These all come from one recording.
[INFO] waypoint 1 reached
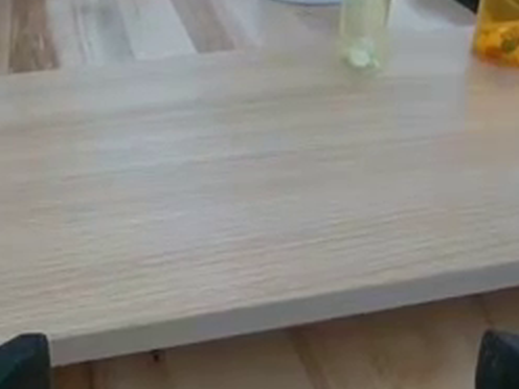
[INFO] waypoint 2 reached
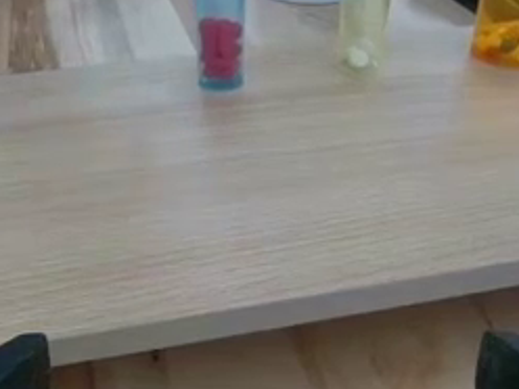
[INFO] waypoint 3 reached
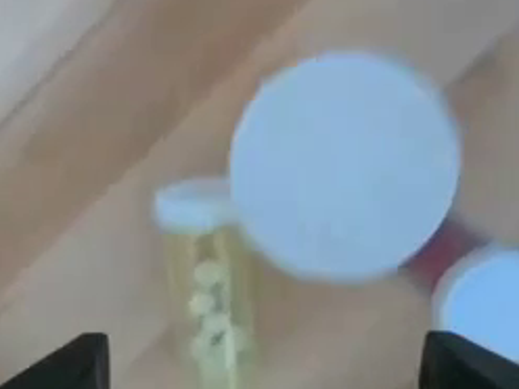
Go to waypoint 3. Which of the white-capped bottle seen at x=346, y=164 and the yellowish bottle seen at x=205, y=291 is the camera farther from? yellowish bottle
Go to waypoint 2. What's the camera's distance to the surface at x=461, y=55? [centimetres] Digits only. 41.4
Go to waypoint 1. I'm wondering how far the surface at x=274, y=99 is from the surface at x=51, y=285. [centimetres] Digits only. 16.7
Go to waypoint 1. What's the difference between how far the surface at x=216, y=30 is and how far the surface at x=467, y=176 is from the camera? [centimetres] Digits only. 25.6
